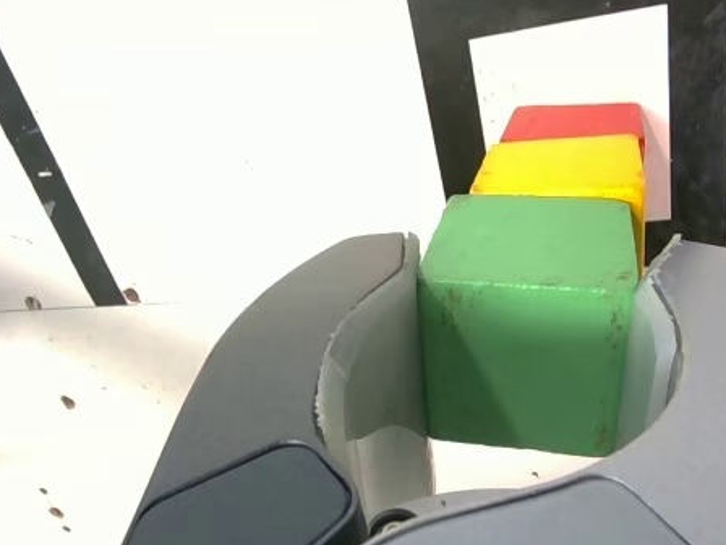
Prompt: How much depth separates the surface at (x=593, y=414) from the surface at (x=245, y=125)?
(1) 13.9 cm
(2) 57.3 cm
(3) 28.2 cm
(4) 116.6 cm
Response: 1

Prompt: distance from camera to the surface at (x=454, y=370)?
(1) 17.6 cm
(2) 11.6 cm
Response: 2

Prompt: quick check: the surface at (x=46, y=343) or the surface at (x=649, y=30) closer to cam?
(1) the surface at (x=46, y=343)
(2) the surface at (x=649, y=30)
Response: 2

